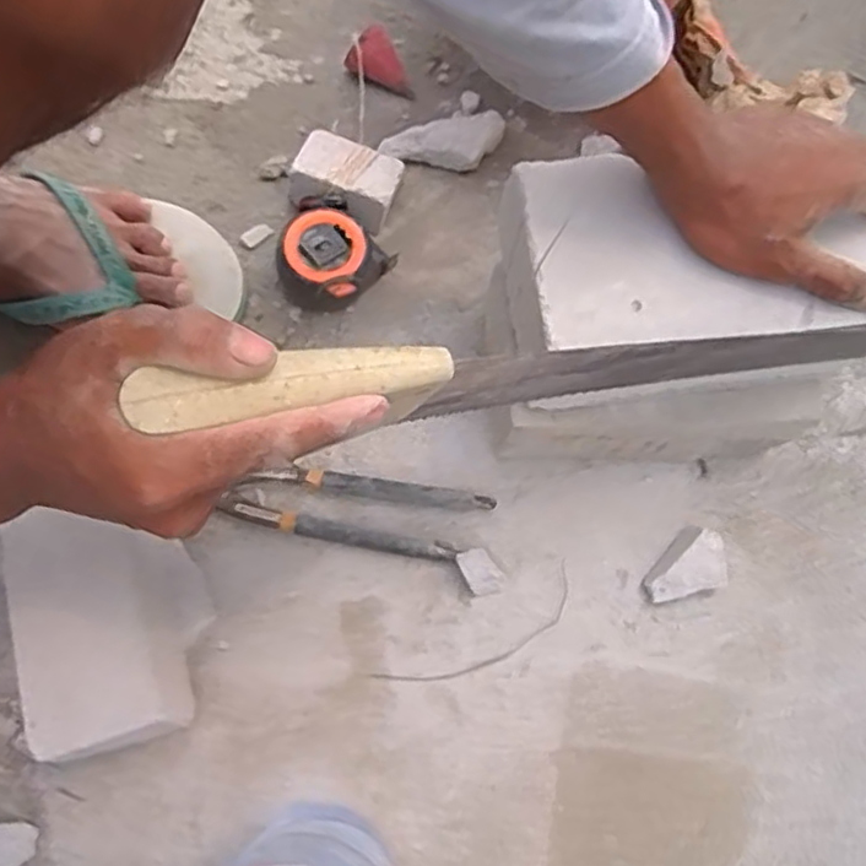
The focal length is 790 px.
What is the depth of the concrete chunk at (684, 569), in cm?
53.2
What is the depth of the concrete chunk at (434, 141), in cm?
61.3
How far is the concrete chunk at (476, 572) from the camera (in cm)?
52.6
